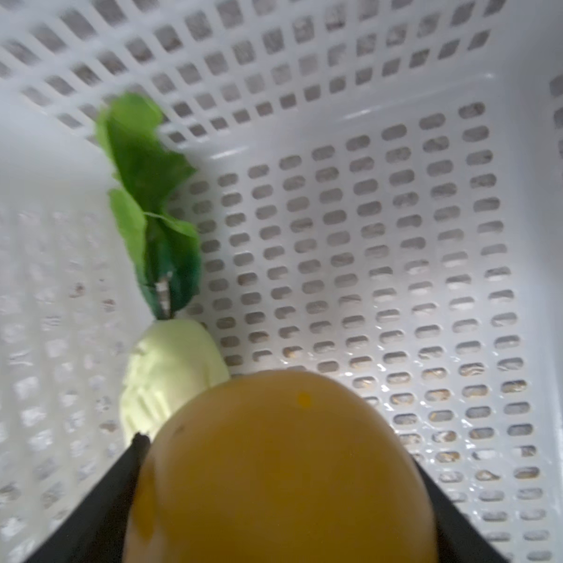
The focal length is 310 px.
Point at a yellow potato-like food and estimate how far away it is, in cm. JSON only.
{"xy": [278, 474], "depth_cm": 6.1}
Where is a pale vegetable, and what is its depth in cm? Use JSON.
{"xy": [175, 364], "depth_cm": 12.7}
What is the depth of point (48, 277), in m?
0.128
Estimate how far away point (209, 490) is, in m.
0.061
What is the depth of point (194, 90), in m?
0.119
